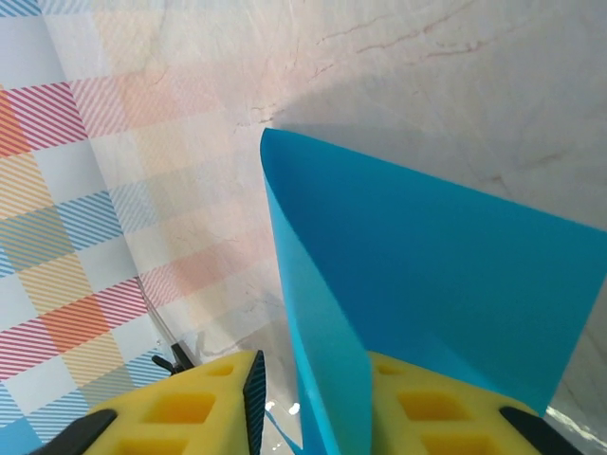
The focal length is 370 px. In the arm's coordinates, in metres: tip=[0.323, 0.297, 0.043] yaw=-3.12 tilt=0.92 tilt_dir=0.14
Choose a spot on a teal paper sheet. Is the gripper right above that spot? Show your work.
Teal paper sheet: at (420, 269)
Going straight down, the gripper lands at: (366, 328)
Offset right in the image ≈ 0.010 m
Offset up in the image ≈ 0.024 m
Image right, in the arm's axes = (cos(yaw), sin(yaw)) = (cos(-3.12), sin(-3.12)) = (-1.000, -0.022)
Image up, in the arm's axes = (-sin(yaw), cos(yaw)) = (0.022, -1.000)
Move = offset right · image right + offset up · image up = 0.010 · (-1.000, -0.022) + 0.024 · (0.022, -1.000) = (-0.009, -0.024) m
Goal = tip + move = (0.323, 0.297) + (-0.009, -0.024) = (0.314, 0.273) m
Distance to move = √((-0.009)² + (-0.024)²) = 0.026 m
Lined up (within 0.02 m)? 0.026 ≥ 0.02, so no
